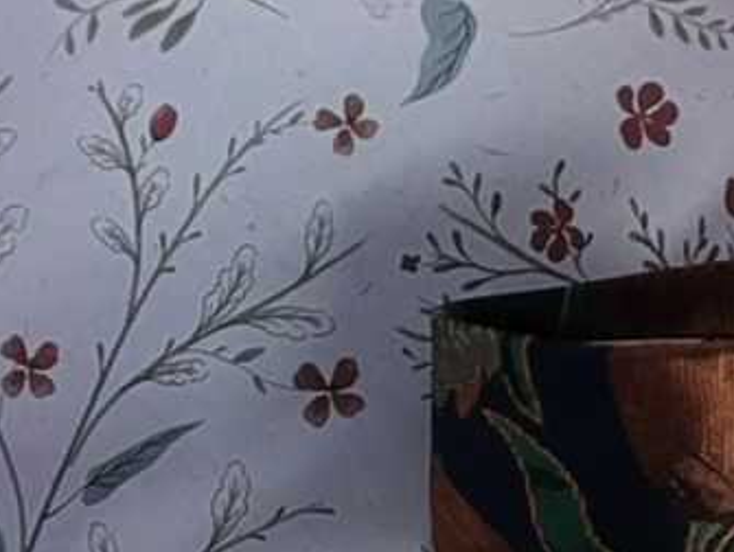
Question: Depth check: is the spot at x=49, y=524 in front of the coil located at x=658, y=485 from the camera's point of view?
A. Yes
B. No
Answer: B

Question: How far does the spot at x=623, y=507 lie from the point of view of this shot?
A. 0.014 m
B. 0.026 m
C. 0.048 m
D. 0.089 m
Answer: D

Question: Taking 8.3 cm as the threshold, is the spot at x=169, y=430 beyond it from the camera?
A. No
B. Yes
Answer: B

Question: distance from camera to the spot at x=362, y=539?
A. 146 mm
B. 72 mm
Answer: A

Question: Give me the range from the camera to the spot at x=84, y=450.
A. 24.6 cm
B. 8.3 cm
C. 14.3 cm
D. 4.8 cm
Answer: C

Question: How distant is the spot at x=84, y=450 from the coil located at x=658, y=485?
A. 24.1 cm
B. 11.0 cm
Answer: B

